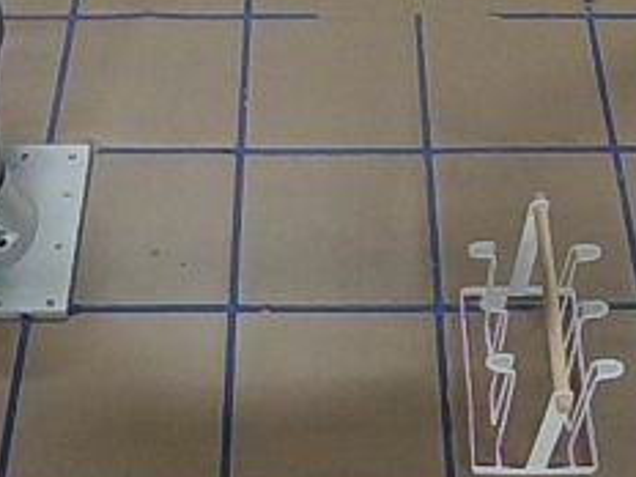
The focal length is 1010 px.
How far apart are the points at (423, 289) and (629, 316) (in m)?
0.240
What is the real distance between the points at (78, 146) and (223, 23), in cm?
28.8
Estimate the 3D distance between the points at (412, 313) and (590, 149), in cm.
34.4
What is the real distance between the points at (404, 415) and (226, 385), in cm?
20.1
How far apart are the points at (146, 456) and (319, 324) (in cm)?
24.8
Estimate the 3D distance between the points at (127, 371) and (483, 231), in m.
0.459
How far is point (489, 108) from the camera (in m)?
1.336
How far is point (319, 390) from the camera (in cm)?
112.9
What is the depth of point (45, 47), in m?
1.394
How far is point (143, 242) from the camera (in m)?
1.227
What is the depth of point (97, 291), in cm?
119.5
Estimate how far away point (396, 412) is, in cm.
111.3
